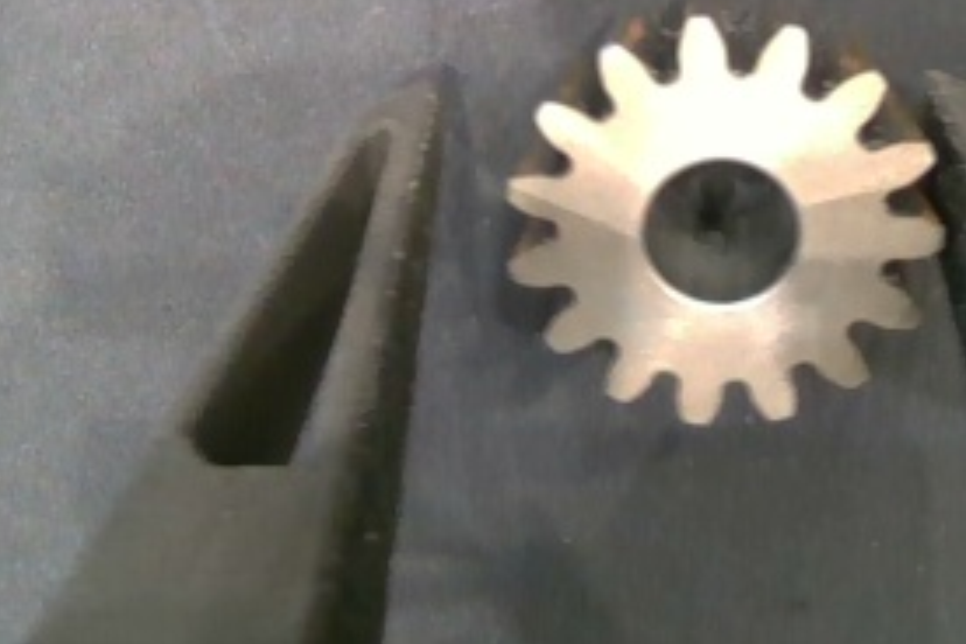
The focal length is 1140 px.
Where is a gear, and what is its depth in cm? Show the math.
Location: (719, 236)
Edge pixels: (716, 25), (732, 382)
Apparent span = sqrt((732 - 716)^2 + (382 - 25)^2) = 357 px
Actual span: about 3.6 cm
Depth = focal length * actual span / apparent span = 1140 * 3.6 / 357 = 11.5 cm
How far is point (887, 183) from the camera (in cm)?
10.9
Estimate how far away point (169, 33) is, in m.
0.14
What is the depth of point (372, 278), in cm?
9.1
